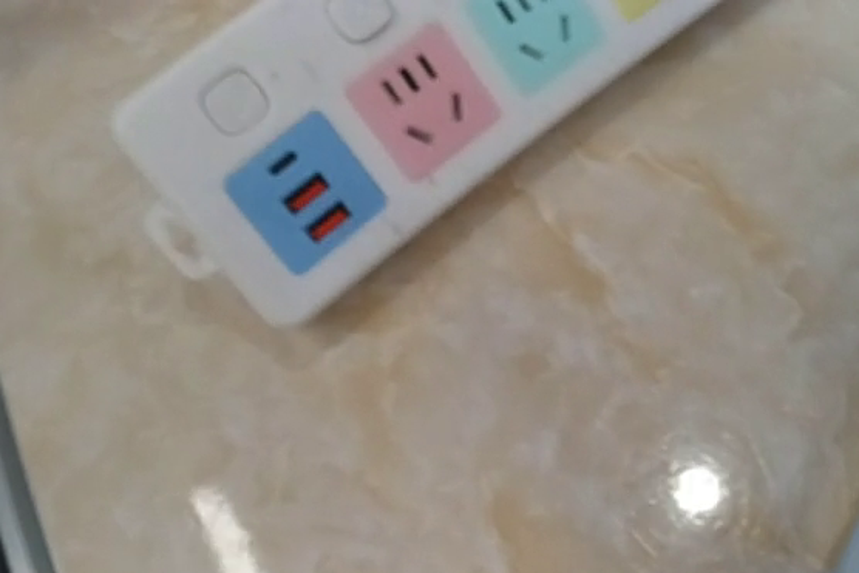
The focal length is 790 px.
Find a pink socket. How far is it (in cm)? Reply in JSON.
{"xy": [424, 101], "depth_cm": 21.5}
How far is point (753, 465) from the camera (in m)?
0.203
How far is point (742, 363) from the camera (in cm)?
21.3
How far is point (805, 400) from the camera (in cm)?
20.6
